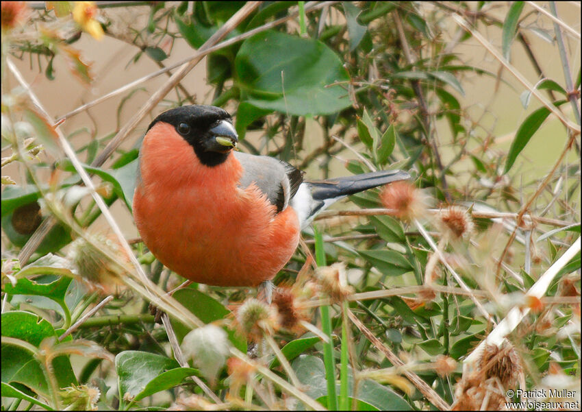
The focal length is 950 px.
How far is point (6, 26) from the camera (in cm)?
32.0
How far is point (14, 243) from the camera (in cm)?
52.3
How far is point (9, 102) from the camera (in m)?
0.316
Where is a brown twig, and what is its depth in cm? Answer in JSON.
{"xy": [530, 201], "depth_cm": 38.0}
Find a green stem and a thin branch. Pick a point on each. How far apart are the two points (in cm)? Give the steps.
Green stem: pixel (326, 330), depth ≈ 33.9 cm
Thin branch: pixel (520, 310), depth ≈ 36.0 cm
Offset across the image ≈ 7.4 cm
Depth offset = 36.0 - 33.9 = 2.1 cm
Distance = sqrt(offset across the image^2 + depth offset^2) = sqrt(7.4^2 + 2.1^2) = 7.7 cm
